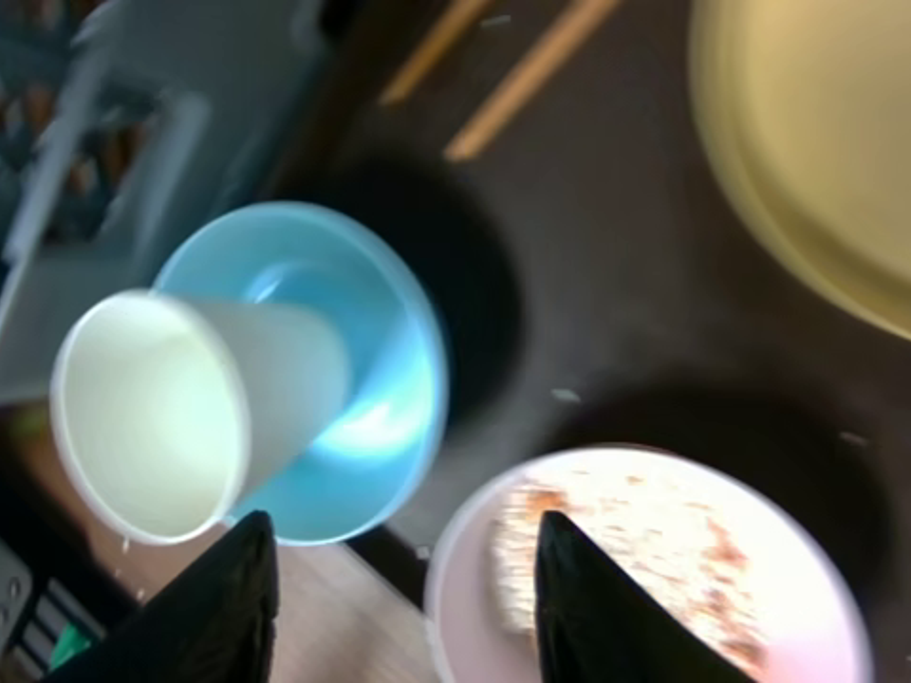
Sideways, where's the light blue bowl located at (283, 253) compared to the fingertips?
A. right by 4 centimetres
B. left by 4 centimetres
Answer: B. left by 4 centimetres
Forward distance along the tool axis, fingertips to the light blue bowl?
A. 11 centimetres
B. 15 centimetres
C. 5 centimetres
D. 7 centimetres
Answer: B. 15 centimetres
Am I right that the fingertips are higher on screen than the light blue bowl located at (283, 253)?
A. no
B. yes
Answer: A. no
